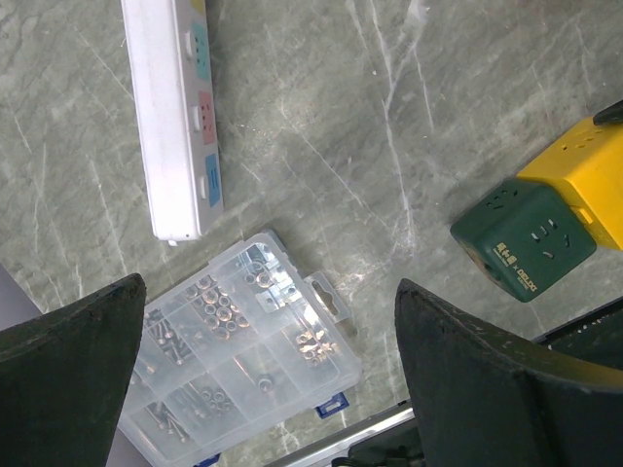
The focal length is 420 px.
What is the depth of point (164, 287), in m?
0.358
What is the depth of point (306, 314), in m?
0.307
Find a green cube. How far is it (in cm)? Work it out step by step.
Location: (521, 233)
Edge pixels: (488, 194), (557, 279)
Span in the image = sqrt((557 - 488)^2 + (279 - 194)^2) = 109 px
Physical span ≈ 7.0 cm
Distance from the camera = focal length * physical span / span in the image = 420 * 7.0 / 109 = 27.0 cm
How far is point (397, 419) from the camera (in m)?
0.367
